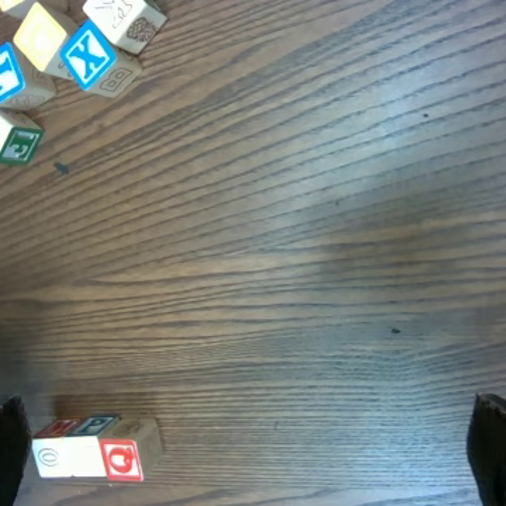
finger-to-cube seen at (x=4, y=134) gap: 10.8 inches
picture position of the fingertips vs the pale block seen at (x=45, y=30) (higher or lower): lower
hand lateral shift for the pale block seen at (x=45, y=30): left: 4.8 inches
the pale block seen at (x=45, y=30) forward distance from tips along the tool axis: 9.0 inches
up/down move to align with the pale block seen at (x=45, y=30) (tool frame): up: 3.1 inches
